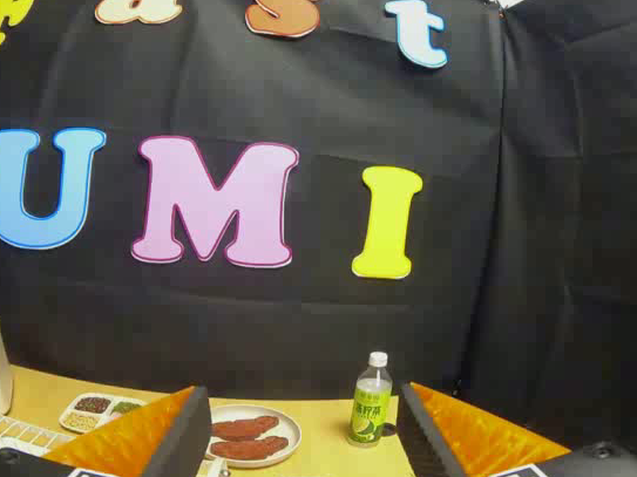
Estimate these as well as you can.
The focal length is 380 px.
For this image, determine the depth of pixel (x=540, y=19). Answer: 0.813 meters.
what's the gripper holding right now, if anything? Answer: nothing
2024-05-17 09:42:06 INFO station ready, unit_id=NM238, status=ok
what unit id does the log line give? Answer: the unit id in the log is NM238.
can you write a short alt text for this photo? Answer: an open gripper with orange fingers reaches over a table with food and a drink, in front of a black backdrop with colourful letters.
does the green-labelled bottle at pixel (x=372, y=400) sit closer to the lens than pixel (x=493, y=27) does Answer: yes
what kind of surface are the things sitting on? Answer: they're on a light yellowish, wood-coloured tabletop.
